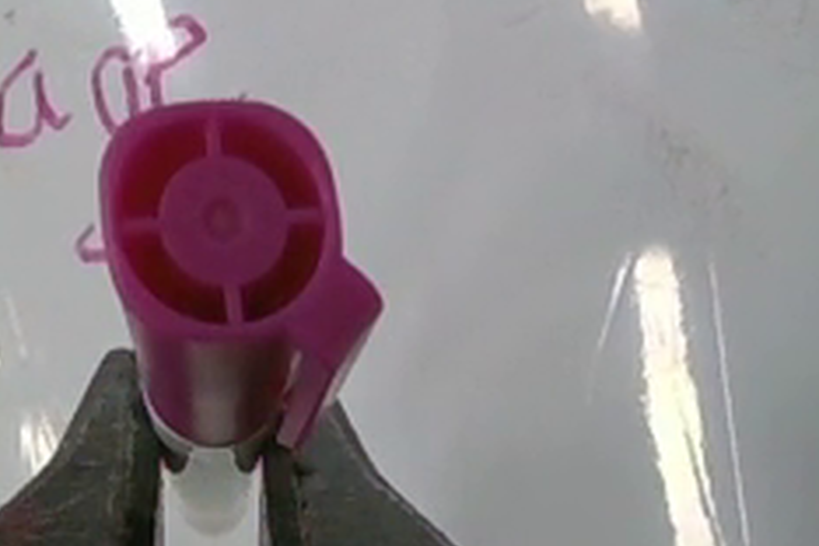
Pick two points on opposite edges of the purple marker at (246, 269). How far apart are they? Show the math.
Real size ≈ 1.2 cm
Endpoints: (122, 306), (341, 242)
Size in pixels = √((341 - 122)² + (306 - 242)²) = 228 px
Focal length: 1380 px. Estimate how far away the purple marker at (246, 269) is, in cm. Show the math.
Distance from the camera = focal length × real size / size in pixels = 1380 × 1.2 / 228 = 7.3 cm
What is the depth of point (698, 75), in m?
0.220
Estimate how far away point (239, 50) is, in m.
0.263
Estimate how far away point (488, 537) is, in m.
0.250
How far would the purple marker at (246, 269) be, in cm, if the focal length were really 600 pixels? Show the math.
Distance from the camera = focal length × real size / size in pixels = 600 × 1.2 / 228 = 3.2 cm
